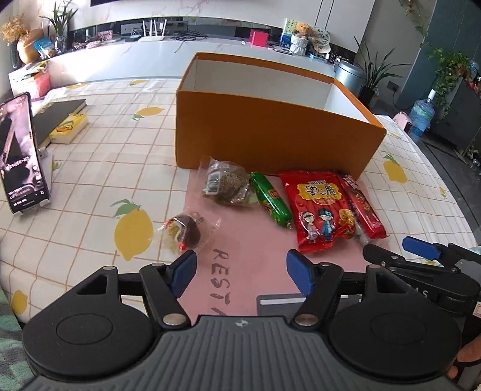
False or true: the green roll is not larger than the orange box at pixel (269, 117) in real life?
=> true
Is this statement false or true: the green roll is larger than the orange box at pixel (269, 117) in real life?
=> false
